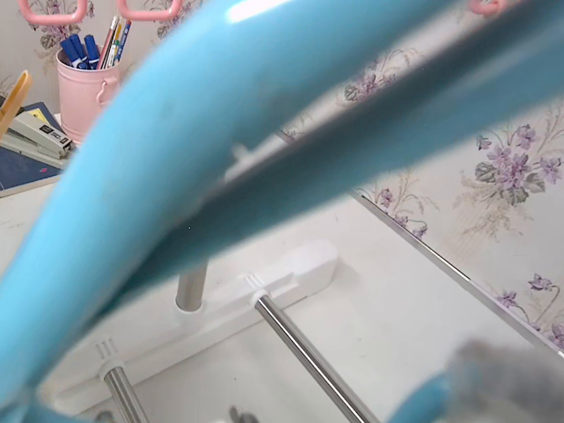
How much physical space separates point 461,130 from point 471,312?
0.559 meters

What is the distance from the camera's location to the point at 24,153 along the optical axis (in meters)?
0.536

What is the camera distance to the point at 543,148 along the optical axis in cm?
58.3

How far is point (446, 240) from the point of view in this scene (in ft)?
2.210

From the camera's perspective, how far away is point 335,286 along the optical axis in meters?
0.542

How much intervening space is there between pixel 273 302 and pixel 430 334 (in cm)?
17.4

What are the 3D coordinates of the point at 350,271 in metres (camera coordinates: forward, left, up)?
(0.567, -0.073, -0.065)

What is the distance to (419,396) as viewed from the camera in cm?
10.1

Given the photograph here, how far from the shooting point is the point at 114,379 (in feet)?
1.113

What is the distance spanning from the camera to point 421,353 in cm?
50.4

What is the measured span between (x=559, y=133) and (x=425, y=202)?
0.168 meters

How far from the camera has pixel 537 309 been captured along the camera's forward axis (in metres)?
0.619

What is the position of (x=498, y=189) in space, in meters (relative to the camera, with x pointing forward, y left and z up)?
(0.622, -0.250, 0.028)

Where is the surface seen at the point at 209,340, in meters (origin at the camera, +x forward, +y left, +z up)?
(0.422, 0.072, -0.115)

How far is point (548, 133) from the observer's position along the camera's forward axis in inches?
22.67

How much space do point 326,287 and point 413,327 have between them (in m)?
0.093
